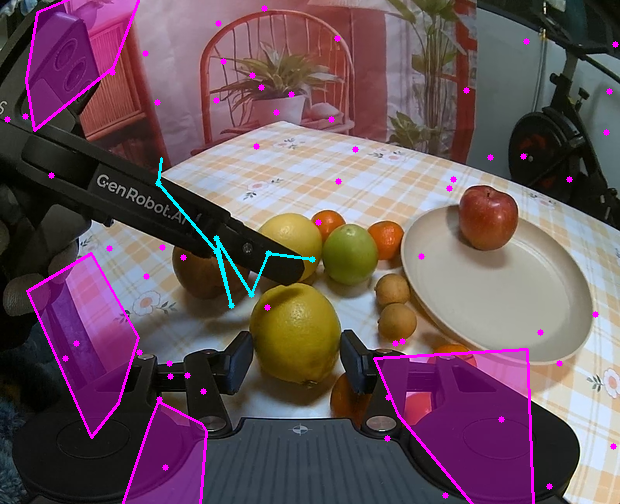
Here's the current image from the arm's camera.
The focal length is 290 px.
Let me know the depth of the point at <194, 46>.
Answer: 498 millimetres, roughly.
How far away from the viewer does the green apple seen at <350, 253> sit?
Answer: 215 millimetres.
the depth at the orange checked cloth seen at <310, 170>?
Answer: It's 412 millimetres away.
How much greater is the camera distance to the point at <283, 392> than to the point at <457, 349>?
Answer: 25 millimetres, approximately.
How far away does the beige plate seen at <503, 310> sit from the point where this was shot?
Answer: Looks like 192 millimetres.
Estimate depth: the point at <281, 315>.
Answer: Roughly 134 millimetres.
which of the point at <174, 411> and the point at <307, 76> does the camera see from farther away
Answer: The point at <307, 76> is farther.
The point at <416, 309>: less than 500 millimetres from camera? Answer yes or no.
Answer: yes
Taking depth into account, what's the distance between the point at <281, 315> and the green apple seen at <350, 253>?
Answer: Roughly 99 millimetres in a straight line.
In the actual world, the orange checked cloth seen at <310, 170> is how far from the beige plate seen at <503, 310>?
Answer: Somewhere around 322 millimetres.
